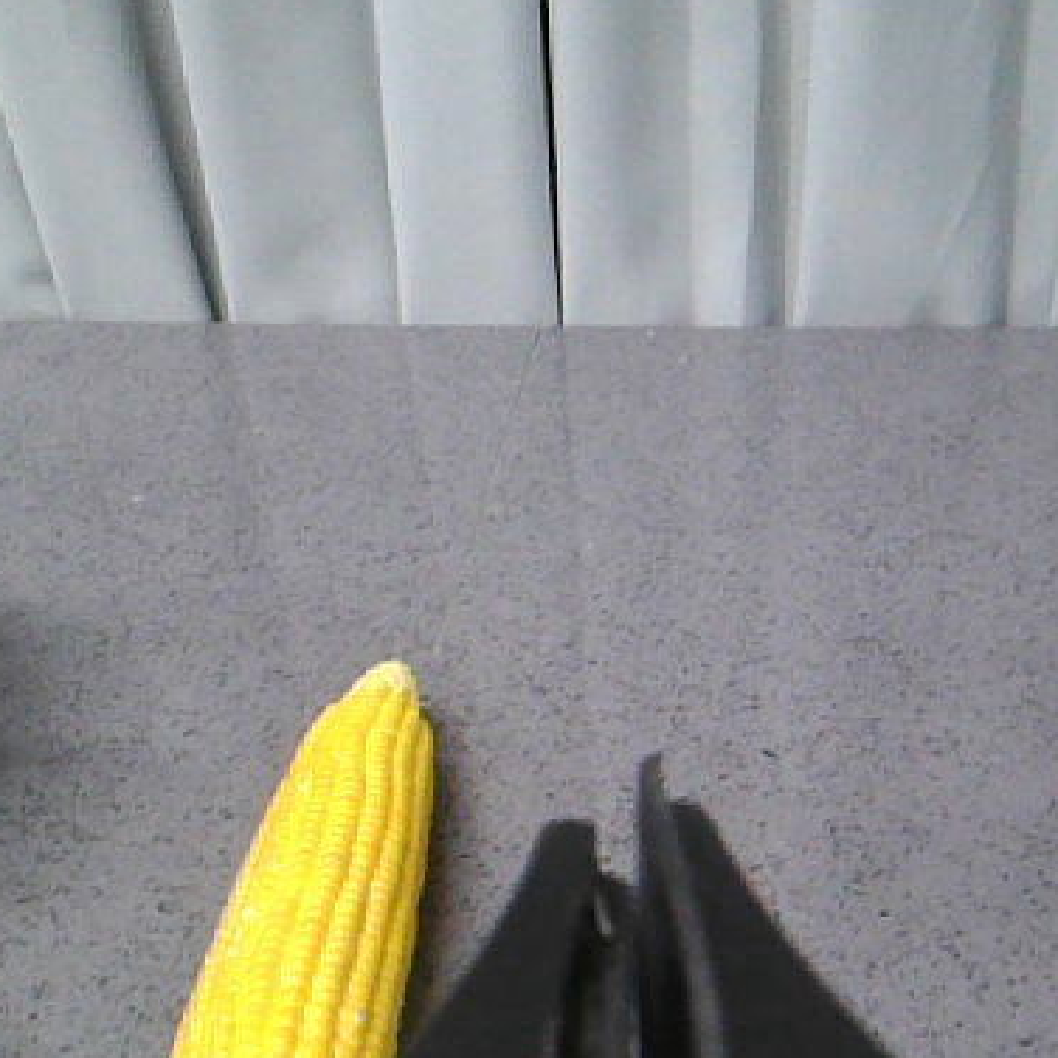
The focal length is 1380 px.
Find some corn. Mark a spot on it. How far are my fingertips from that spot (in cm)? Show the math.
Where the fingertips would meet: pixel (637, 919), depth ≈ 11.7 cm
Corn: pixel (288, 1028), depth ≈ 31.7 cm
Forward = object depth − fingertip depth = 31.7 − 11.7 = 20.0 cm
Right of the fingertips ≈ -7.4 cm
Down from the fingertips ≈ 8.0 cm
Distance = √(forward² + right² + down²) = √(20.0² + (-7.4)² + 8.0²) = 22.8 cm
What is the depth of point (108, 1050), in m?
0.37
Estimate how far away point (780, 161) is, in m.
0.72
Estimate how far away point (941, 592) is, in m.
0.54
